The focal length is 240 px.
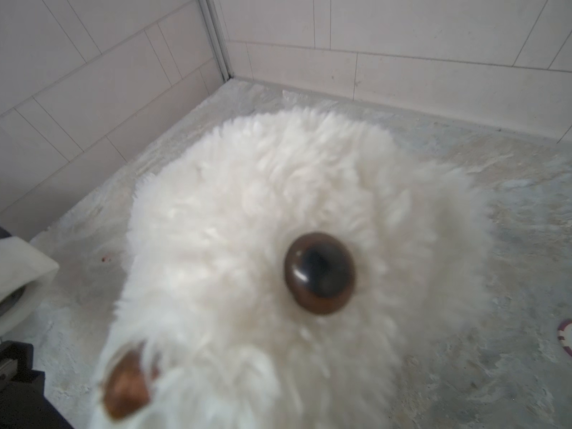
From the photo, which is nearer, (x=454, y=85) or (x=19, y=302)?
(x=19, y=302)

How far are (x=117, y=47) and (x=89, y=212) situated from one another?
13.63 inches

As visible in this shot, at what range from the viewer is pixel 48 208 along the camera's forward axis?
50.8cm

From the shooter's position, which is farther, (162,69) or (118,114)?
(162,69)

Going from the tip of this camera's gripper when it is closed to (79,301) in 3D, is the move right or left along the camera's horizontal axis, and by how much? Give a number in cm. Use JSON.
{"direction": "left", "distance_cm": 32.2}

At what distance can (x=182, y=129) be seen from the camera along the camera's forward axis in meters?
0.591

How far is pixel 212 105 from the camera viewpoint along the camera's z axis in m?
0.633

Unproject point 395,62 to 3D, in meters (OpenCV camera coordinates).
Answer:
(0.193, -0.254, 0.474)

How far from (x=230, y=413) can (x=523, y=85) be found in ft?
1.763

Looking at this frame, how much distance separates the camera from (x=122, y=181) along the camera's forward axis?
0.511m

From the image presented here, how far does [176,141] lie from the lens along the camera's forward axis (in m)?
0.564

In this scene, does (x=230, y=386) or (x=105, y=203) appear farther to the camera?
(x=105, y=203)

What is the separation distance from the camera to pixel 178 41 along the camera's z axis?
61.7 centimetres

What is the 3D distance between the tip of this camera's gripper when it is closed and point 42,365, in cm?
42.0

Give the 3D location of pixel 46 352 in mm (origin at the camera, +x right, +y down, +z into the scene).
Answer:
(-351, 188, 307)

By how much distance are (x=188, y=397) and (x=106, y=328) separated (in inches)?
14.67

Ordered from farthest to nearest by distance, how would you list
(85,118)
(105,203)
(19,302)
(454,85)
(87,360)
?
(85,118) → (105,203) → (454,85) → (87,360) → (19,302)

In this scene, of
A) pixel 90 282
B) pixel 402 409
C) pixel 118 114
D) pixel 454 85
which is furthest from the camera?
pixel 118 114

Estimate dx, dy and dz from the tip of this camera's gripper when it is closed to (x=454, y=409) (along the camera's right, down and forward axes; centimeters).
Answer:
(16.4, 11.1, 13.6)

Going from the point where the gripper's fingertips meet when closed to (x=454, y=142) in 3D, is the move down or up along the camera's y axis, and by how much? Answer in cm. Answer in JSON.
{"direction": "up", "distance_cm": 16.1}

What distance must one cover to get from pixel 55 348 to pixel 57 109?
0.444m

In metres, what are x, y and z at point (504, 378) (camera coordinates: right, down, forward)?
(0.203, 0.143, 0.237)

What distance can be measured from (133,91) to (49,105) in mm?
173

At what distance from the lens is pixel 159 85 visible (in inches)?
24.29

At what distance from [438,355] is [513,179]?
259mm

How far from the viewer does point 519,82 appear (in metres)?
0.398

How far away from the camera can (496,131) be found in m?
0.426
